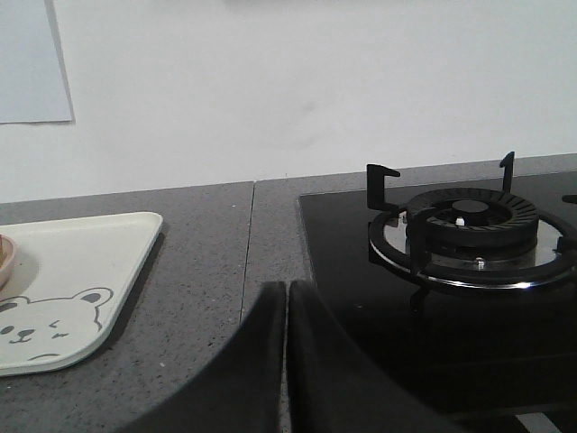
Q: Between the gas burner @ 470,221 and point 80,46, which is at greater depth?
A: Point 80,46
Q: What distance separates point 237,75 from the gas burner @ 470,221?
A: 37.5 centimetres
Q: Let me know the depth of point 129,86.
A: 62.4 centimetres
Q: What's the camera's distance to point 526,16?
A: 62.1 centimetres
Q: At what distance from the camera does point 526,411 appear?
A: 23.9 centimetres
